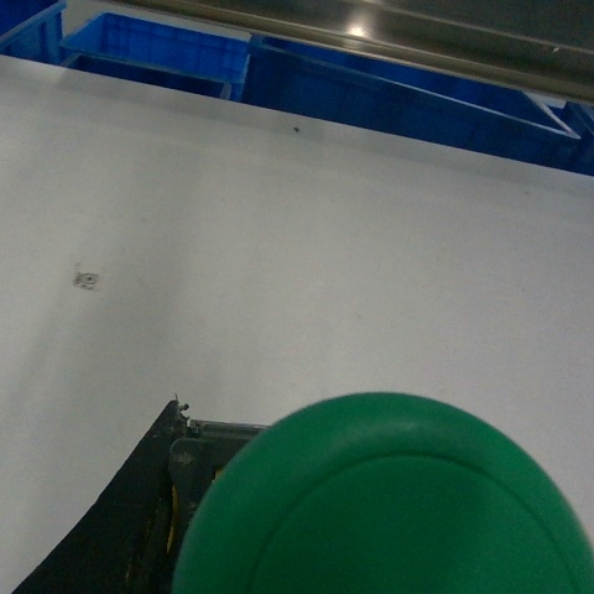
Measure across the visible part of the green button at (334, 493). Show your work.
Real size ≈ 4.5 cm
Edge pixels: (206, 493), (561, 493)
Size in pixels = 561 − 206 = 355 px
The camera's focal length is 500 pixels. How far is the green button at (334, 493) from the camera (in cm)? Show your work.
Depth = focal length × real size / size in pixels = 500 × 4.5 / 355 = 6.3 cm
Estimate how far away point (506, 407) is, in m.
0.297
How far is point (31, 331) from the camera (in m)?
0.280
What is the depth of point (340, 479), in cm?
6.1
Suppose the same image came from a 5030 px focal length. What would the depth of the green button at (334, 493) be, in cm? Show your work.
Depth = focal length × real size / size in pixels = 5030 × 4.5 / 355 = 63.8 cm
